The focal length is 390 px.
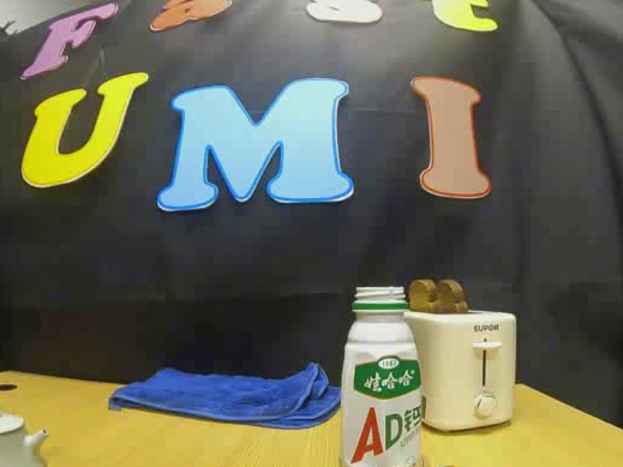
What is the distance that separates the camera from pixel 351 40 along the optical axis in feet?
2.395

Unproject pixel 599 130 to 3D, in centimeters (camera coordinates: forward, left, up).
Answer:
(62.3, -59.1, 29.4)

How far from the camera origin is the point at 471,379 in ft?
1.250

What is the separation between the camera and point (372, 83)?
70.4 cm

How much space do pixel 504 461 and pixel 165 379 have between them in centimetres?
51.5

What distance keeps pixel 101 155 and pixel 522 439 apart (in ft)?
2.839

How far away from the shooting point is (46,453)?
10.90 inches

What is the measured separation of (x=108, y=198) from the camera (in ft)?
2.134

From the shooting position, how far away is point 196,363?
62.2cm

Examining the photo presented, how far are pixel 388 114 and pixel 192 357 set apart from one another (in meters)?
0.617

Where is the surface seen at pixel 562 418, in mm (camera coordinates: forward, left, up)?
(378, -343, -267)

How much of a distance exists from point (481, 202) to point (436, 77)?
1.046 ft

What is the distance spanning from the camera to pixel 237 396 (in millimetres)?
472

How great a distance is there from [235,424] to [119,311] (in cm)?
34.3

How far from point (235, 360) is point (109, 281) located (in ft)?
0.943

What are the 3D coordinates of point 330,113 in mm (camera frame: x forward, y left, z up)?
(681, -31, 256)

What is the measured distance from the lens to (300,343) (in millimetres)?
618

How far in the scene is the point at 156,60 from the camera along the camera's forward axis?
720mm
